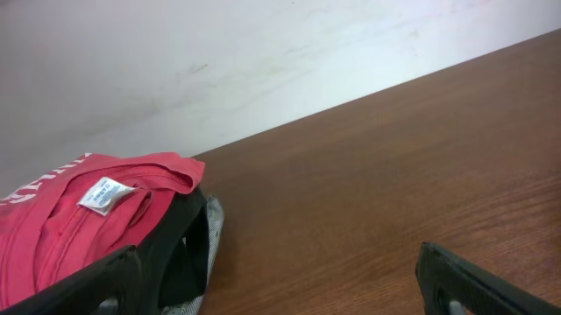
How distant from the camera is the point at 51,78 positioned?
51.5 centimetres

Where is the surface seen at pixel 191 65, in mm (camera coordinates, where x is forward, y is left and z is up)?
(546, 172, 179)

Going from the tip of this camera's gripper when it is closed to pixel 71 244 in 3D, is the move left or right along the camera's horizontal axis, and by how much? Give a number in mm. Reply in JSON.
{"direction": "left", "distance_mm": 160}

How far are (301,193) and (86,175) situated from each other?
0.844 ft

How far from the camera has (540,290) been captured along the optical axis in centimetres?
21.8

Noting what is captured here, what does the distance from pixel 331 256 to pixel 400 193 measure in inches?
4.76

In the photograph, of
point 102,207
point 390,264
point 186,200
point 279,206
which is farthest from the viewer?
point 279,206

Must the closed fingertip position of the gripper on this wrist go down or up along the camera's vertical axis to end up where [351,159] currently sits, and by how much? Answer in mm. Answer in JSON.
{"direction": "up", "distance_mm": 31}

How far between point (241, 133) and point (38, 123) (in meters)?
0.39

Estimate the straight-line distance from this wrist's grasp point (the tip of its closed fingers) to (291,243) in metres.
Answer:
0.25

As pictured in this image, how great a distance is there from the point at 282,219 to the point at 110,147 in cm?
43.3

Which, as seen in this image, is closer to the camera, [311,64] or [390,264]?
[390,264]

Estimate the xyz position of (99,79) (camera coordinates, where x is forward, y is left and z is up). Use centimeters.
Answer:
(52.9, 34.1, 14.9)

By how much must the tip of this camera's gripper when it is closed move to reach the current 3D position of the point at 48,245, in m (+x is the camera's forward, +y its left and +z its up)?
(0.116, 0.173, -0.032)

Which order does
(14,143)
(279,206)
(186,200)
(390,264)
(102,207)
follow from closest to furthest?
(102,207)
(390,264)
(186,200)
(279,206)
(14,143)

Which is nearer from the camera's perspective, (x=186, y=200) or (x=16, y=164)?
(x=186, y=200)

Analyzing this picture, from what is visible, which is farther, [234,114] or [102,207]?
[234,114]

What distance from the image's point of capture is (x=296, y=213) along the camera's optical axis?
37.5 cm

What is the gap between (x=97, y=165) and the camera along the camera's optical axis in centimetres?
28.8

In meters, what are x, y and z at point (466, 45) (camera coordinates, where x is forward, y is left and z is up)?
(0.624, -0.411, 0.251)

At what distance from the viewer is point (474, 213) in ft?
0.96

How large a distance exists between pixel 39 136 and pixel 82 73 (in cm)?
16.4

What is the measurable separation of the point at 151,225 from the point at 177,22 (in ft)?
1.29

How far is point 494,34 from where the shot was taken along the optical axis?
0.62 m

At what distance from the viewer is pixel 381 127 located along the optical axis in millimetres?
499

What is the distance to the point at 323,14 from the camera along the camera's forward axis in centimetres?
54.5

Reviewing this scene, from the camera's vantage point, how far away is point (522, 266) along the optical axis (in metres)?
0.24
